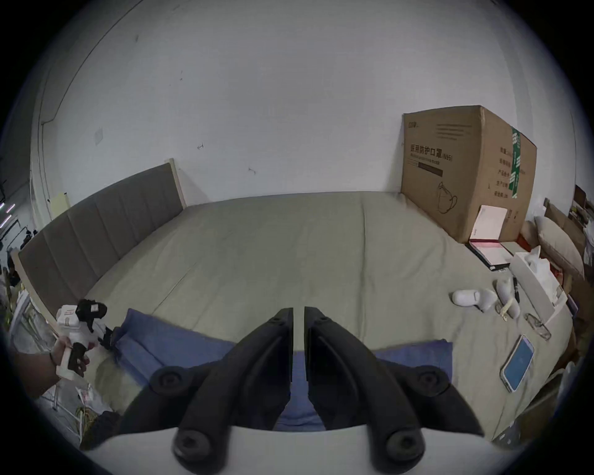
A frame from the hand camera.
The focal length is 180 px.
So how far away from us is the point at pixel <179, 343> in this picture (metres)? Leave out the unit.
0.263
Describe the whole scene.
A bed with a light greenish cover and a grey padded headboard stands against a plain white wall. Dark gripper fingers reach in over a blue cloth in the foreground, while another gripper device is held by a hand at the left. A large carton, a phone, glasses, tissues and other small items sit along the right side.
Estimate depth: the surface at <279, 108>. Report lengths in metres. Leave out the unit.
0.809
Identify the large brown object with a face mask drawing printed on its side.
A cardboard box
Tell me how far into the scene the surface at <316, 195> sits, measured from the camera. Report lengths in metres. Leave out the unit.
0.977
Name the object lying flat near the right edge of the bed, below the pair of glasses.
A smartphone
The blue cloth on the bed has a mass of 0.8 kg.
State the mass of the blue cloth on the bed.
The blue cloth has a mass of 0.8 kg.
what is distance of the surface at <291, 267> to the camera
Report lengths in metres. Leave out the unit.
0.453
